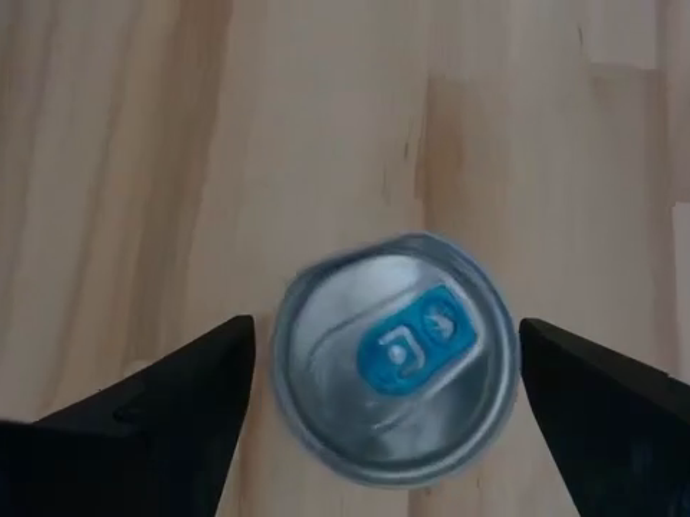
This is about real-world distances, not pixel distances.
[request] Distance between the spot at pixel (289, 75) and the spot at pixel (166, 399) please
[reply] 223mm
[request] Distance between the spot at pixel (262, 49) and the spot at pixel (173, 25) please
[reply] 50mm
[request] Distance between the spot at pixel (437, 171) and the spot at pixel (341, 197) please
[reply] 54mm
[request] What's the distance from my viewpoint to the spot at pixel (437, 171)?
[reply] 248mm
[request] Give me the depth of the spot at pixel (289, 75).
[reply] 254mm
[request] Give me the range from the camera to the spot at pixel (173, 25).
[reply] 256mm
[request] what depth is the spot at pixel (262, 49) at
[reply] 256mm
